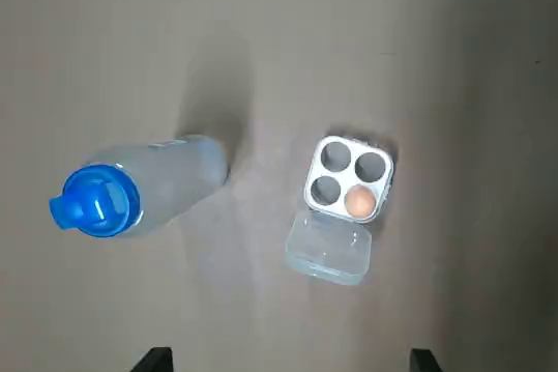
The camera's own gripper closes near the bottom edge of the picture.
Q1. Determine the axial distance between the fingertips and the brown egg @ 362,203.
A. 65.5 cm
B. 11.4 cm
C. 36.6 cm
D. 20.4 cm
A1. C.

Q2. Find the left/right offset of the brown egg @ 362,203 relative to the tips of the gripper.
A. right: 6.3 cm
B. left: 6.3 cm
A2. A.

